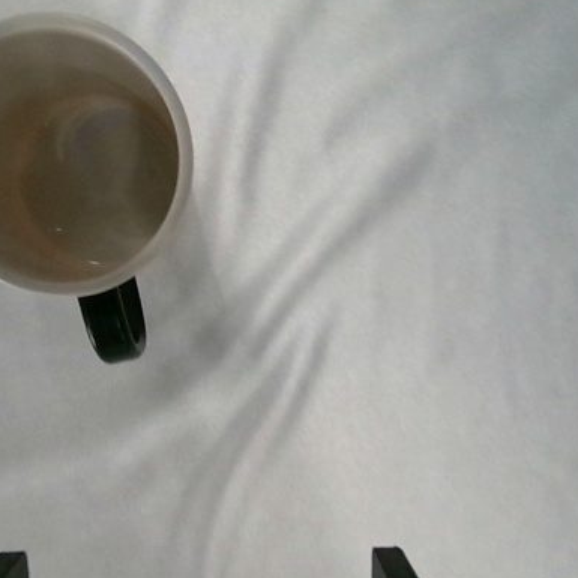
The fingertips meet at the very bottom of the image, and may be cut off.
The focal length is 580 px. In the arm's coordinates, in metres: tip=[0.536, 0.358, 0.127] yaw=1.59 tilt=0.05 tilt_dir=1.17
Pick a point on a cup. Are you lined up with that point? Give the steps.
Cup: pixel (59, 155)
Going straight down, the gripper lands at: (204, 430)
Error right in the image ≈ -0.063 m
Error up in the image ≈ 0.132 m
Image right, in the arm's axes = (cos(yaw), sin(yaw)) = (cos(1.59), sin(1.59)) = (-0.019, 1.000)
Image up, in the arm's axes = (-sin(yaw), cos(yaw)) = (-1.000, -0.019)
Move = error right × image right + error up × image up = -0.063 × (-0.019, 1.000) + 0.132 × (-1.000, -0.019) = (-0.131, -0.066) m
New position = tip + move = (0.536, 0.358) + (-0.131, -0.066) = (0.405, 0.292) m
Distance to move = √((-0.131)² + (-0.066)²) = 0.147 m
Lined up (within 0.02 m)? 0.147 ≥ 0.02, so no
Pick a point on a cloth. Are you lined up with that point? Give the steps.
Cloth: pixel (433, 305)
Going straight down, the gripper lands at: (204, 430)
Error right in the image ≈ 0.115 m
Error up in the image ≈ 0.061 m
Image right, in the arm's axes = (cos(yaw), sin(yaw)) = (cos(1.59), sin(1.59)) = (-0.019, 1.000)
Image up, in the arm's axes = (-sin(yaw), cos(yaw)) = (-1.000, -0.019)
Move = error right × image right + error up × image up = 0.115 × (-0.019, 1.000) + 0.061 × (-1.000, -0.019) = (-0.063, 0.114) m
New position = tip + move = (0.536, 0.358) + (-0.063, 0.114) = (0.473, 0.472) m
Distance to move = √((-0.063)² + 0.114²) = 0.130 m
Lined up (within 0.02 m)? 0.130 ≥ 0.02, so no
